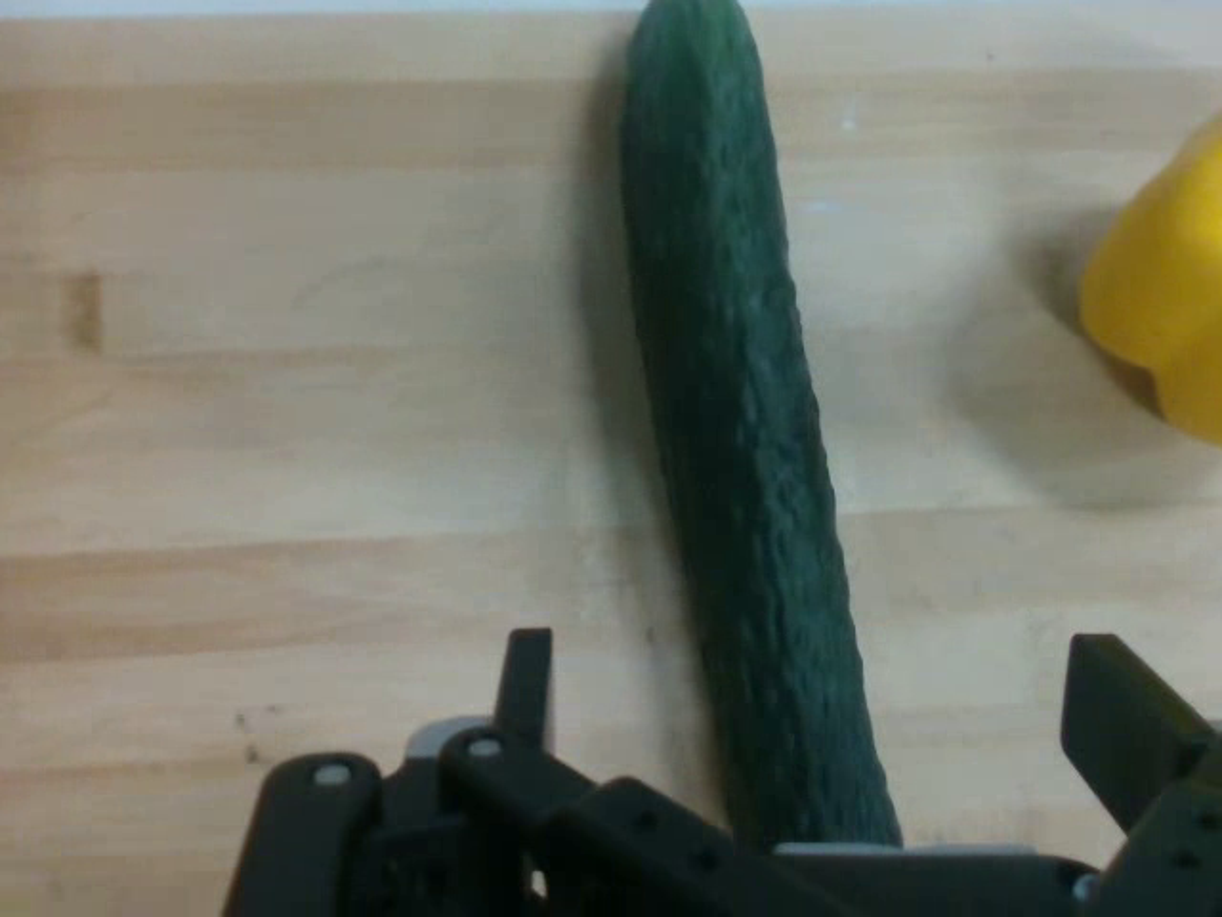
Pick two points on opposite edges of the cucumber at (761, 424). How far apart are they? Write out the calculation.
Real size ~ 3.7 cm
Endpoints: (660, 443), (818, 414)
Size in the image = sqrt((818 - 660)**2 + (443 - 414)**2) = 161 px
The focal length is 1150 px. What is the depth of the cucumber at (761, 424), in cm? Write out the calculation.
Depth = focal length * real size / size in the image = 1150 * 3.7 / 161 = 26.4 cm
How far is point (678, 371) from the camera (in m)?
0.262
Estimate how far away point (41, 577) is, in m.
0.269
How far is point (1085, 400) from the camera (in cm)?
30.4
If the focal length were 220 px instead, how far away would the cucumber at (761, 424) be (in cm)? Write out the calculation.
Depth = focal length * real size / size in the image = 220 * 3.7 / 161 = 5.1 cm
